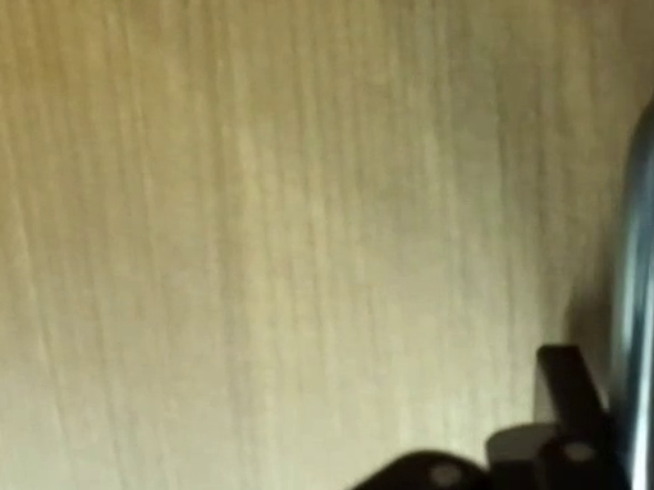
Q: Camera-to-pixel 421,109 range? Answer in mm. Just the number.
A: 172
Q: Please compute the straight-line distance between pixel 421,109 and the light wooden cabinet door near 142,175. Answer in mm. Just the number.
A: 62
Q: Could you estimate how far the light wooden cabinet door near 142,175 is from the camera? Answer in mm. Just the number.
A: 201
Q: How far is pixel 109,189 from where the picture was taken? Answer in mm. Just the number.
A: 205
